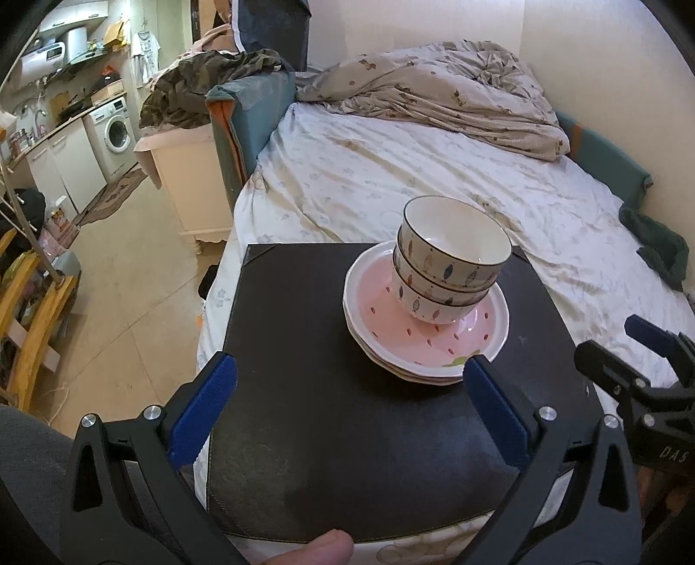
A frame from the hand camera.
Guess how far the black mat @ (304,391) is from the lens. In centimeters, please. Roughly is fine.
Approximately 26 cm.
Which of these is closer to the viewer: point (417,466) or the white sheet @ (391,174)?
Point (417,466).
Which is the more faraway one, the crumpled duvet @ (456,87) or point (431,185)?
The crumpled duvet @ (456,87).
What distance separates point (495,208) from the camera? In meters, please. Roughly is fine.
Approximately 0.50 m.
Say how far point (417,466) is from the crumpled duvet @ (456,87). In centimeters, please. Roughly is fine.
Approximately 122 cm.
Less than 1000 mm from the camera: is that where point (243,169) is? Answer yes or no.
Yes.
